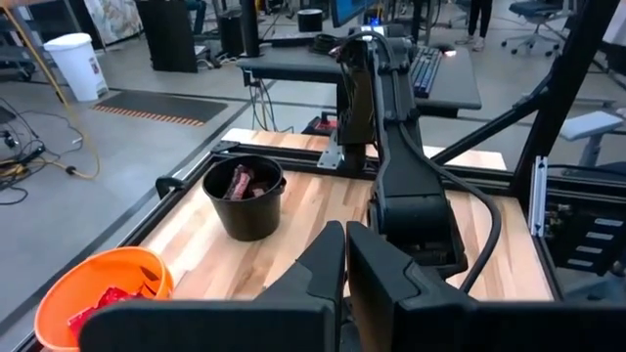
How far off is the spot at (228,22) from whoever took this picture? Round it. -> 4.3 m.
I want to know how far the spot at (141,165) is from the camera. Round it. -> 2.5 m.
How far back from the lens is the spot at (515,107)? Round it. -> 0.6 m.
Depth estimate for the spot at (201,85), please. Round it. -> 3.8 m.
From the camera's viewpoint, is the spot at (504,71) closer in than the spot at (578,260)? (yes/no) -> No.
